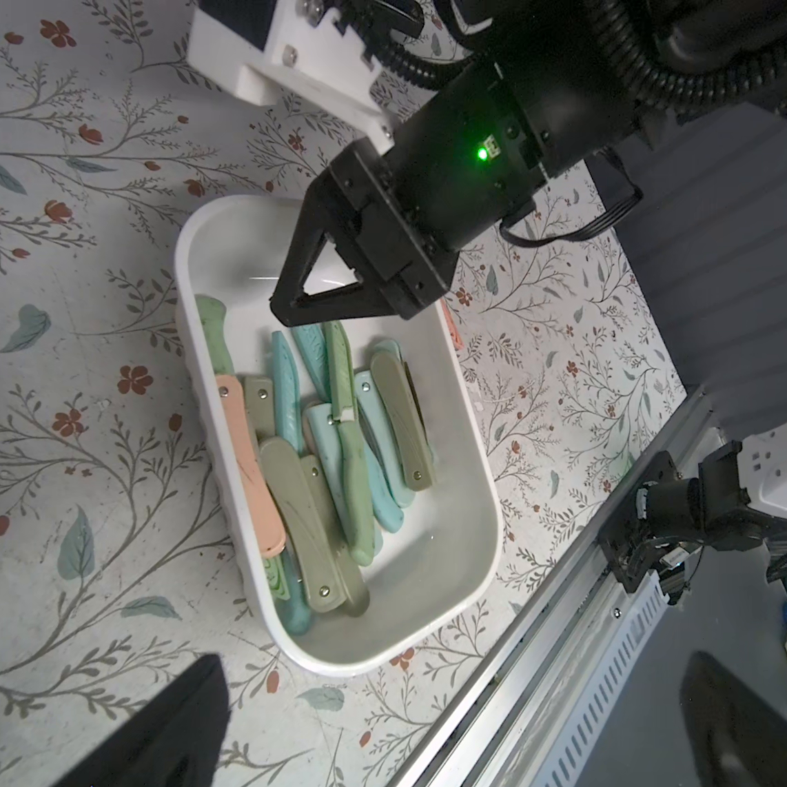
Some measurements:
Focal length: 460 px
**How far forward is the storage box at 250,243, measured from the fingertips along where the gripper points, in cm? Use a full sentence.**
The storage box at 250,243 lies ahead of the gripper tips, along the gripper axis, by 21.9 centimeters.

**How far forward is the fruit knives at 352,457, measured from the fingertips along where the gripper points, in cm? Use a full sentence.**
The fruit knives at 352,457 lies ahead of the gripper tips, along the gripper axis, by 19.4 centimeters.

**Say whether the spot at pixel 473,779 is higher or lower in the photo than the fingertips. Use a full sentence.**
In the photo, the spot at pixel 473,779 appears lower than the fingertips.

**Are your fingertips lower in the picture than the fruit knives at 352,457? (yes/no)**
Yes.

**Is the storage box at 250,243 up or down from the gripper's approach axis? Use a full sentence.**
In the tool frame, the vertical direction toward the storage box at 250,243 is up.

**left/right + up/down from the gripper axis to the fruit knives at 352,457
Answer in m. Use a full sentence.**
Aligning the claw with the fruit knives at 352,457 in the gripper frame takes 0.064 meters to the left and 0.072 meters down.

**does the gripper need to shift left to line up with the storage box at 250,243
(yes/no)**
yes

